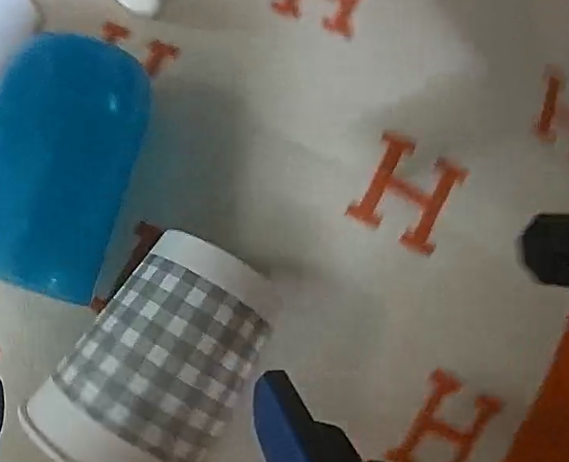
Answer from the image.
Question: Determine whether pixel 68,266 is positioned farther from the camera than pixel 182,152.
Answer: nope

Question: Estimate the real-world distance between pixel 355,154 and pixel 68,266.
Answer: about 13.8cm

Question: Distance from camera: which is greater, pixel 355,154 or pixel 96,147?
Answer: pixel 355,154

